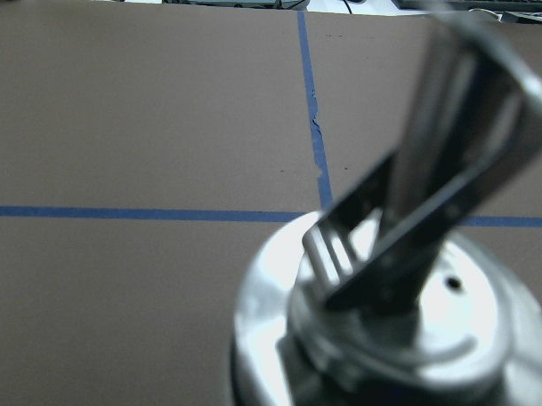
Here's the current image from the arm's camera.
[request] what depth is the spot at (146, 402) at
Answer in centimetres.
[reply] About 21.0 cm.
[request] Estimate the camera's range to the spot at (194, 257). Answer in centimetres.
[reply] About 27.5 cm.
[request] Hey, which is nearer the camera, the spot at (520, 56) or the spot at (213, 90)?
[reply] The spot at (213, 90).
